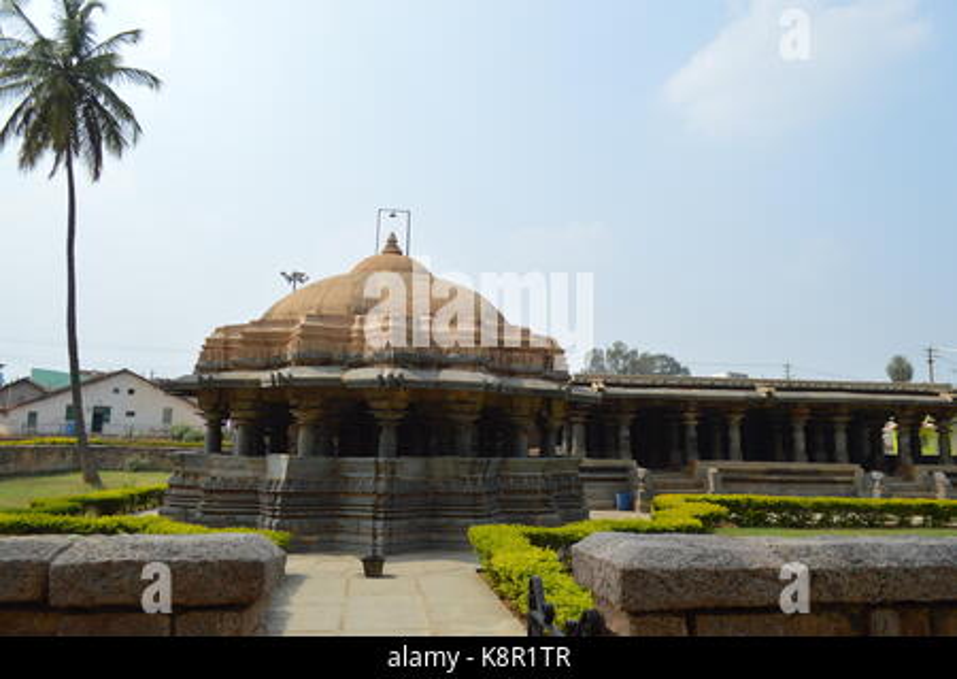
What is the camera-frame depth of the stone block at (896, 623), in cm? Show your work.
Opposite edges: (868, 622), (931, 622)
Real size parallel to the image plane ~ 37.1 cm
Apparent size = 931 - 868 = 63 px
Focal length ~ 690 px
Distance = focal length * real size / apparent size = 690 * 37.1 / 63 = 406.3 cm
